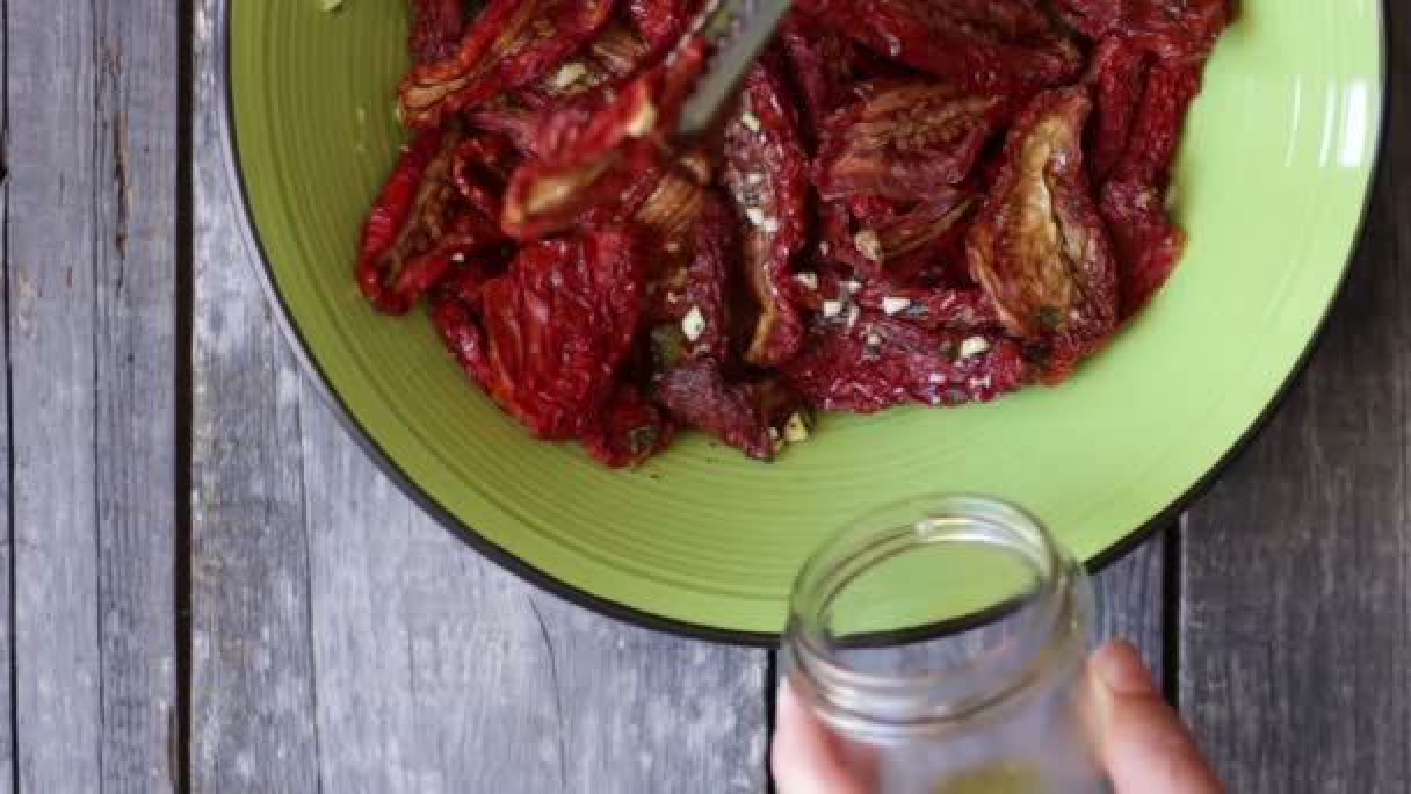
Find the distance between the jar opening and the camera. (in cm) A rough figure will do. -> 51 cm
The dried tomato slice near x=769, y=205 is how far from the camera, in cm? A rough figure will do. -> 56 cm
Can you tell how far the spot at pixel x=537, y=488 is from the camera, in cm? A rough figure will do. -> 54 cm
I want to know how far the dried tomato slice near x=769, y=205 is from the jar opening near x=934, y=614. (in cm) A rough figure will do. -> 10 cm
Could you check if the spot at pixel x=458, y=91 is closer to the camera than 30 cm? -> nope
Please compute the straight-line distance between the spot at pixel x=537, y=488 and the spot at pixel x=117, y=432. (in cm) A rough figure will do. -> 14 cm
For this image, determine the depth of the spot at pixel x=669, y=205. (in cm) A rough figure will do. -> 55 cm
